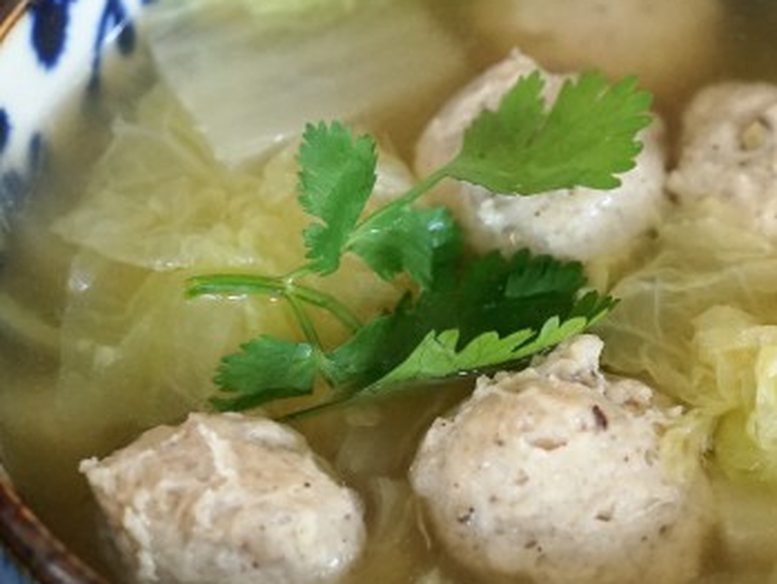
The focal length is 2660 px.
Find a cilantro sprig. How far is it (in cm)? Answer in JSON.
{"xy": [433, 255], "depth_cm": 33.0}
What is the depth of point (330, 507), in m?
0.302
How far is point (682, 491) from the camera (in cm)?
30.6
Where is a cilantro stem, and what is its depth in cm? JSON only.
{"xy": [274, 293], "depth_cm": 32.1}
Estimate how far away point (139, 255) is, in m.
0.335
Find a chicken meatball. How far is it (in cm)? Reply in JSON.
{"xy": [564, 484], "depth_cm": 29.9}
